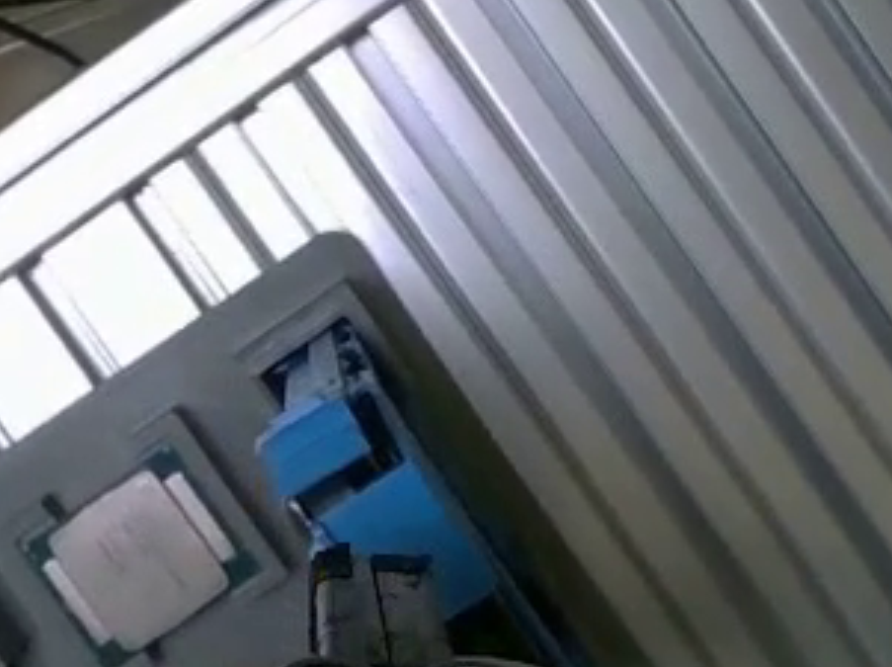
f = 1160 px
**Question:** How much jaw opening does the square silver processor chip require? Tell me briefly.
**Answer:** Edge to edge, the square silver processor chip spans 4.7 cm.

